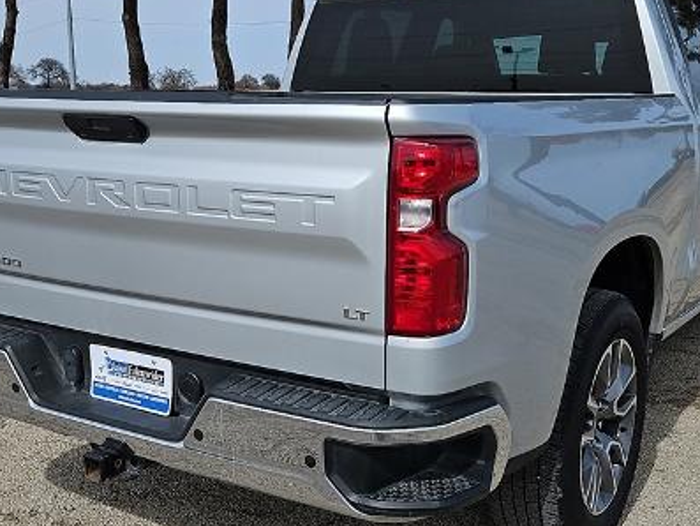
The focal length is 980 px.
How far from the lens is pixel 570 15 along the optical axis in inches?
161

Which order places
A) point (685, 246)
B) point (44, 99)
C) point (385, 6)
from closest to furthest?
1. point (44, 99)
2. point (685, 246)
3. point (385, 6)

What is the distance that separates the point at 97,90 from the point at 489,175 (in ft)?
4.31

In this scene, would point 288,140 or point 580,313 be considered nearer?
point 288,140

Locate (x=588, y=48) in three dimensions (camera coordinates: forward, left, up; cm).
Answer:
(406, -99, 89)

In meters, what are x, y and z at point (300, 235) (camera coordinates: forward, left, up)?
(2.42, 0.12, 0.07)

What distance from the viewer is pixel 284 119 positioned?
2398mm

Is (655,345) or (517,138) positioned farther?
(655,345)

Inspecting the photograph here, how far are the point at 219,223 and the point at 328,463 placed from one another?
678mm

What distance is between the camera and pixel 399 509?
242 centimetres

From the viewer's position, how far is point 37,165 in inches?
115

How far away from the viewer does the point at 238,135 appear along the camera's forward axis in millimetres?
2500

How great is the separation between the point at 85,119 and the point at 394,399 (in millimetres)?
1200

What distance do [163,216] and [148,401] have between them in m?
0.55

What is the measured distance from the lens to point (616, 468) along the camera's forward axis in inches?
130

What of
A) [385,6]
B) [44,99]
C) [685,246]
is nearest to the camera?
[44,99]

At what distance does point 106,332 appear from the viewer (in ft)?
9.48

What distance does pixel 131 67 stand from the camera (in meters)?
29.4

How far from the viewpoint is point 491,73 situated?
430 centimetres

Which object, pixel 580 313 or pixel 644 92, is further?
pixel 644 92

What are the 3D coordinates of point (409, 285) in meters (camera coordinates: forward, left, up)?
(2.32, -0.14, -0.05)

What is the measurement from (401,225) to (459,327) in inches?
11.6

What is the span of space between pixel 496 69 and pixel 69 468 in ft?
8.02
